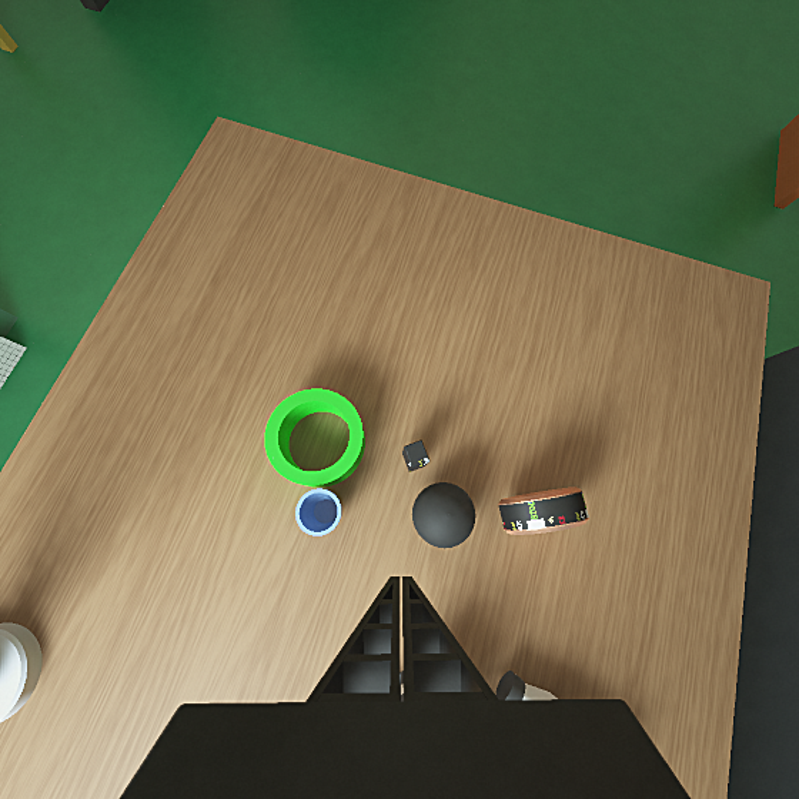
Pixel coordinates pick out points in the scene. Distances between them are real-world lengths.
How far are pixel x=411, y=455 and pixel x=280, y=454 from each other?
138 millimetres
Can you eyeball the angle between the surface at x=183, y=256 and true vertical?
90 deg
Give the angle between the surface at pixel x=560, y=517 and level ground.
1 deg
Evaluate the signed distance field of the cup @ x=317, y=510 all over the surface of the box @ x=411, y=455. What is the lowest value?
81 millimetres
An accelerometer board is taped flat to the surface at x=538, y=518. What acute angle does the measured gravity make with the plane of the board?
62 deg
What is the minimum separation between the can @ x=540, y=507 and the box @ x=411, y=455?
85 millimetres
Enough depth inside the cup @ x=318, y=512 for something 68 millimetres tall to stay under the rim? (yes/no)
no
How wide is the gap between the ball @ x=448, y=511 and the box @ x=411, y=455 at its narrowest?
22 millimetres
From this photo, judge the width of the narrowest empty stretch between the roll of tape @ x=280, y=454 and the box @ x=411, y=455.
44 millimetres
